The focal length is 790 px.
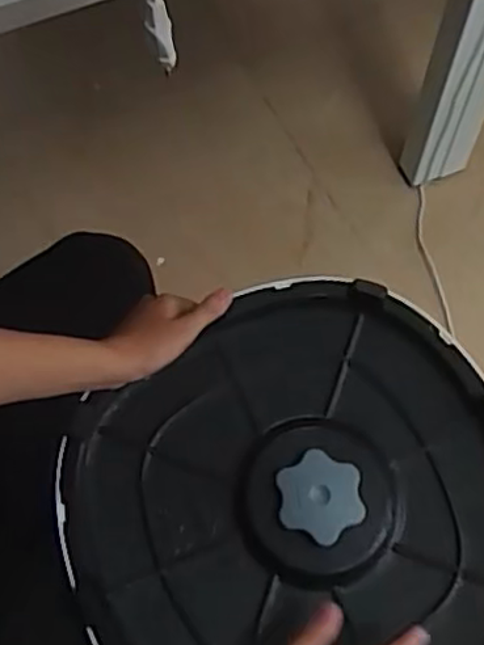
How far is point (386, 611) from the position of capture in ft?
2.288

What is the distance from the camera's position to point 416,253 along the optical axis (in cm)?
140.2

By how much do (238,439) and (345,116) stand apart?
0.790m

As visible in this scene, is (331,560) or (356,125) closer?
(331,560)

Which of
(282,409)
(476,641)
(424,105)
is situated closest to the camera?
(476,641)

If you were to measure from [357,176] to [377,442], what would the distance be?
742 mm

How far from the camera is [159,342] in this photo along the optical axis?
698 millimetres

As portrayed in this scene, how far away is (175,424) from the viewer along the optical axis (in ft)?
2.446

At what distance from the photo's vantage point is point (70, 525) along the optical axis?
696 millimetres

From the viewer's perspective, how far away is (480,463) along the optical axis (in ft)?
2.382

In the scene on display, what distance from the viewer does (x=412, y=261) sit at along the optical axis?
140.6cm

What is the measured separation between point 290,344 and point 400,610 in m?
0.244

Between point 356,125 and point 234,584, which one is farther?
point 356,125

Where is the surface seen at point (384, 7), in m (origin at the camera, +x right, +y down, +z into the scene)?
(0.263, -0.581, 1.450)

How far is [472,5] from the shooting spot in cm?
111.7

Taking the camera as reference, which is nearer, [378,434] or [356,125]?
[378,434]

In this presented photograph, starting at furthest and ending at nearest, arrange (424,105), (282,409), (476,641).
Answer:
(424,105), (282,409), (476,641)

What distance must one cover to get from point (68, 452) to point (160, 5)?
39.6 cm

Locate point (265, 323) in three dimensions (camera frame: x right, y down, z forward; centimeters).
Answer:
(2.2, 0.0, 76.6)

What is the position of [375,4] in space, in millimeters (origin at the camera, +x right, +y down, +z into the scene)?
(244, -580, 1434)

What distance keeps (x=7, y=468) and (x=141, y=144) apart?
0.851 meters

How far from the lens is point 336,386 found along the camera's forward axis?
2.482 feet

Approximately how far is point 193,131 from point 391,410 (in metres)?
0.793
